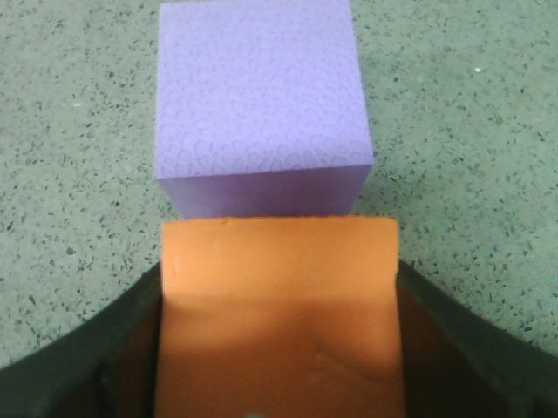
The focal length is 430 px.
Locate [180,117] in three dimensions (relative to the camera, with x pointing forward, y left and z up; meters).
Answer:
(0.122, 0.028, 0.021)

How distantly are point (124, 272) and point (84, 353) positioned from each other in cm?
9.7

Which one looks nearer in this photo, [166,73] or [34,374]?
[34,374]

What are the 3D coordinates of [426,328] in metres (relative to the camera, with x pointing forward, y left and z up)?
(0.087, -0.030, -0.028)

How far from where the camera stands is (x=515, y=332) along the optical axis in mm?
156

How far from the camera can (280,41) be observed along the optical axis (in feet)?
0.430

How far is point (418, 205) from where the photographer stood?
0.571 ft

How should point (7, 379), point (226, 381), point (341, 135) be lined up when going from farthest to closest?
point (341, 135) → point (226, 381) → point (7, 379)

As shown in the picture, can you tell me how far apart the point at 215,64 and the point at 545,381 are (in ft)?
0.360

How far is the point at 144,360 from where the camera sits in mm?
87

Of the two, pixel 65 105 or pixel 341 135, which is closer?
pixel 341 135

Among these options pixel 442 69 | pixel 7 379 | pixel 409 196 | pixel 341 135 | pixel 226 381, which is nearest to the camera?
pixel 7 379

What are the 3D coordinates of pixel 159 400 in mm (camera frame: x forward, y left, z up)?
(93, 26, -45)

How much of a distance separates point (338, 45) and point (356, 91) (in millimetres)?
17

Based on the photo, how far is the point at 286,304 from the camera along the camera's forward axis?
98 mm

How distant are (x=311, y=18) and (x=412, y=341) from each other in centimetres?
9.7

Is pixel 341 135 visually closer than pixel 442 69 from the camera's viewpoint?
Yes

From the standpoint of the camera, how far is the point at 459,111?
18.9 centimetres

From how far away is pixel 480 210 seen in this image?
17.3cm

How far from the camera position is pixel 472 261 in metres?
0.166

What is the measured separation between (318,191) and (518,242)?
9.2cm

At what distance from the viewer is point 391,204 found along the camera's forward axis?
17.4cm

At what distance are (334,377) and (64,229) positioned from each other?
0.127 m
